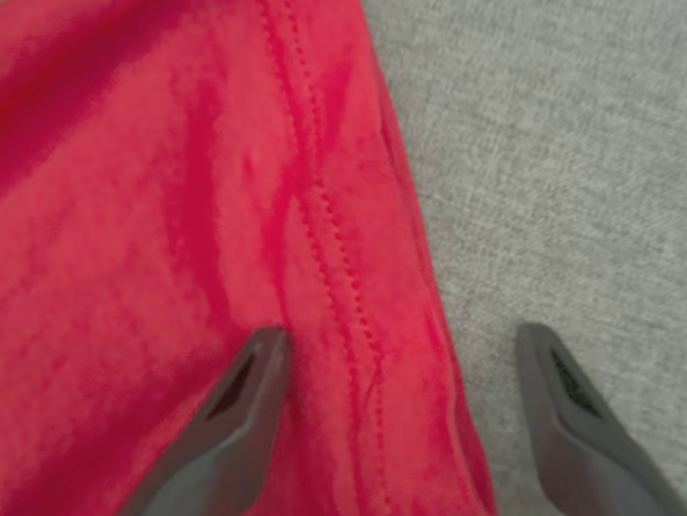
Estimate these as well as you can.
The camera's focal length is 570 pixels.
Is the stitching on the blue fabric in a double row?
Yes, but the fabric is red.
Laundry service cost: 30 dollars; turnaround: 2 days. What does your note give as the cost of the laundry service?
The laundry service costs 30 dollars.
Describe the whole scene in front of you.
A piece of red fabric covers the left and middle of the view, with soft folds and a double row of stitching near its edge. To the right is a plain grey textured surface. The two dark grey fingers of your gripper reach in from the bottom, one over the fabric and one over the grey surface.
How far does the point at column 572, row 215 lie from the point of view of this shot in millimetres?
100 mm
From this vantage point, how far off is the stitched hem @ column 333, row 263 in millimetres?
99 mm
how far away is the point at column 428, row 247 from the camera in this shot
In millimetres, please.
99 mm
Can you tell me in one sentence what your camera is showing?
A close view of red fabric with a stitched hem lying on a grey woven surface, with two gripper fingers at the bottom.
